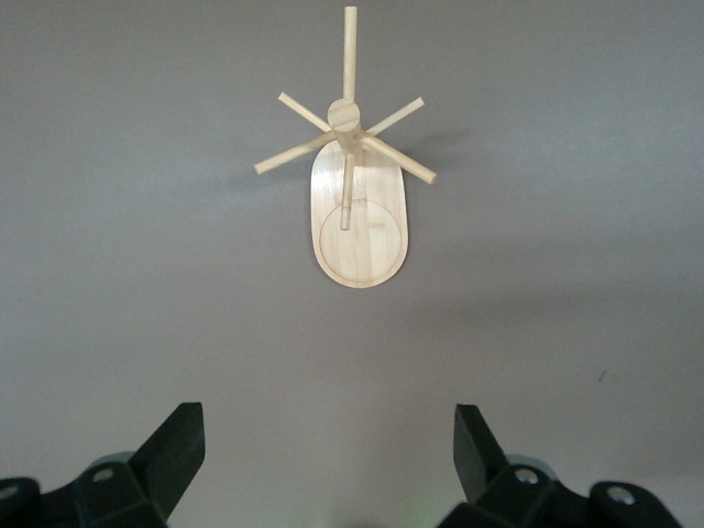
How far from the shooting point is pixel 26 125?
24.25 inches

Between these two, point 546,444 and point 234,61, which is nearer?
point 234,61

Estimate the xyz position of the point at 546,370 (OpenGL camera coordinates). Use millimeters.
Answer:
(292, -155, -649)

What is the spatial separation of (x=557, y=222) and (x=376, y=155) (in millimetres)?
280

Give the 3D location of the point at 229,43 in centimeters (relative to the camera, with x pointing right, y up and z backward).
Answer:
(-17.7, 31.6, -59.3)

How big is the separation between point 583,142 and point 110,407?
2.708 feet

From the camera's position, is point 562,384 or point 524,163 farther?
point 562,384

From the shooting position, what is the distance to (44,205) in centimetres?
63.2

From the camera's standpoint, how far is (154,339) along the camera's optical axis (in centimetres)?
66.0

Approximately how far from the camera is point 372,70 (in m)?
0.594

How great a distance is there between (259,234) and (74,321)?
1.065 feet

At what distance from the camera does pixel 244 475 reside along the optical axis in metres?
0.691

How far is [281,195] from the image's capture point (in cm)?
62.3

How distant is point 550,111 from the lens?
1.954 ft

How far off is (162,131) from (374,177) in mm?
315

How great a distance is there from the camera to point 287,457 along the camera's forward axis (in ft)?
2.244

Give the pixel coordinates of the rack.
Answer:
(356,199)
